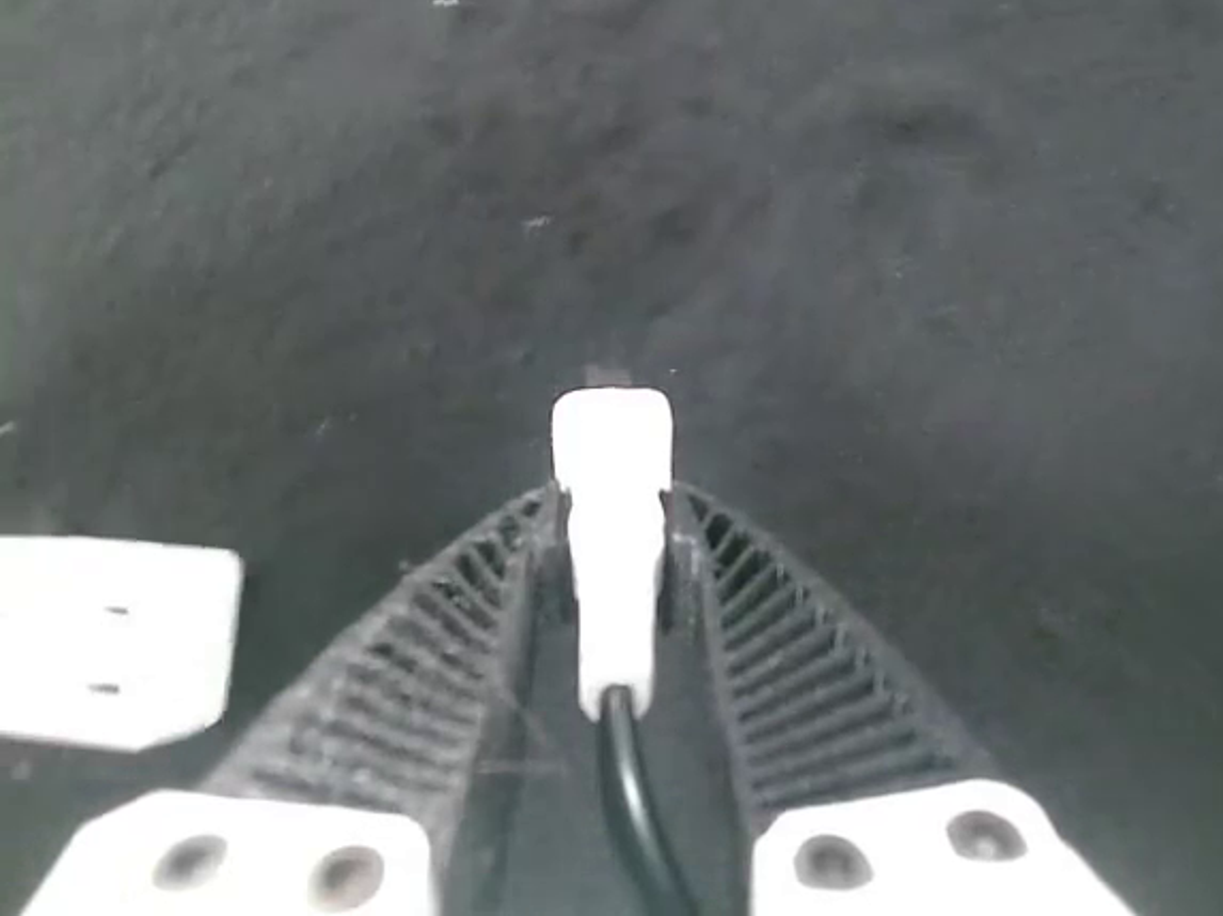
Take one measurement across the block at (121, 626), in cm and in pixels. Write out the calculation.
Real size ≈ 3.6 cm
Endpoints: (121, 541), (121, 750)
Size in pixels = 750 - 541 = 209 px
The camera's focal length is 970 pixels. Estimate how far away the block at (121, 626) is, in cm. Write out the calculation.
Depth = focal length × real size / size in pixels = 970 × 3.6 / 209 = 16.7 cm
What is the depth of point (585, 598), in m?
0.118
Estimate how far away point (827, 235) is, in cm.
17.4
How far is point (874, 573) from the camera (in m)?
0.165
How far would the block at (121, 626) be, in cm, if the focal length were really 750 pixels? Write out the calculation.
Depth = focal length × real size / size in pixels = 750 × 3.6 / 209 = 12.9 cm
